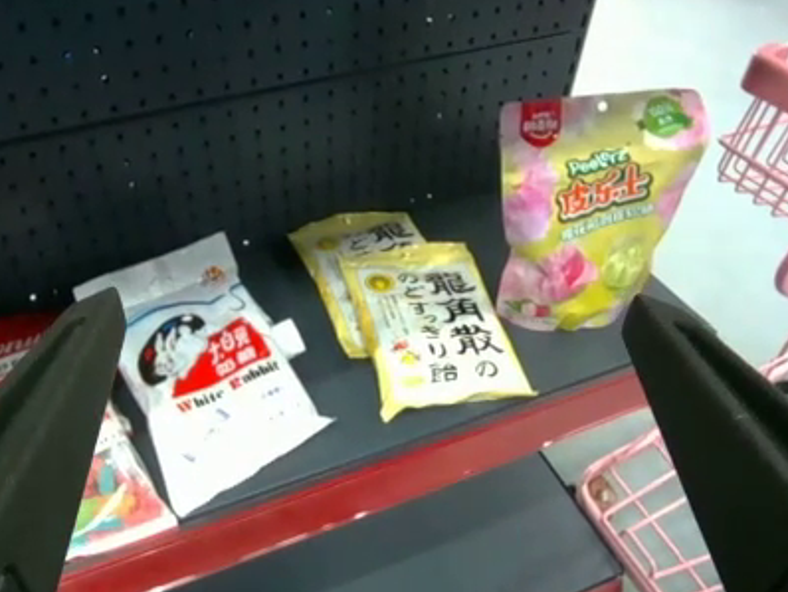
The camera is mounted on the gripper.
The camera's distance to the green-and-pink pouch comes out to 52.8 centimetres.
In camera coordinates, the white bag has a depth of 51.5 centimetres.
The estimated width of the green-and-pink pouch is 15.2 centimetres.
